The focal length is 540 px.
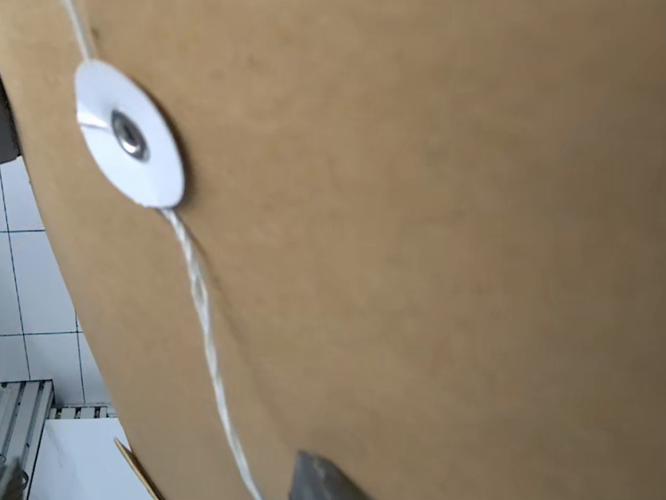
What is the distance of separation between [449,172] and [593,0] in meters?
0.017

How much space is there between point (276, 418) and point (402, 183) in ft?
0.214

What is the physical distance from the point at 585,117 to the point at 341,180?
2.4 cm

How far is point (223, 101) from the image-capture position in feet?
0.215

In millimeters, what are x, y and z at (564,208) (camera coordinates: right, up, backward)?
(16, 3, -48)

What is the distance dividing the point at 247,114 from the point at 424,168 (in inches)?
0.88

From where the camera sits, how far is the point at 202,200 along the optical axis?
8.6cm

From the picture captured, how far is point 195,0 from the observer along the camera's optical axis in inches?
2.26

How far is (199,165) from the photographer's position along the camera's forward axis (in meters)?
0.080

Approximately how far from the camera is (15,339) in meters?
0.723

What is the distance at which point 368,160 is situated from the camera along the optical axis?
0.057m

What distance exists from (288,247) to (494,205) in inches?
1.27

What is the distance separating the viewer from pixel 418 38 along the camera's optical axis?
4.5cm

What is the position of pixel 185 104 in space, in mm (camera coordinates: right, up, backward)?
(-20, 19, -72)

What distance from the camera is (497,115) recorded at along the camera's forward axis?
0.149 ft

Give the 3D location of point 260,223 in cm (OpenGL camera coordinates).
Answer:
(-1.1, 0.4, -7.8)

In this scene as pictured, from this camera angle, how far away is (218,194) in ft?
0.266
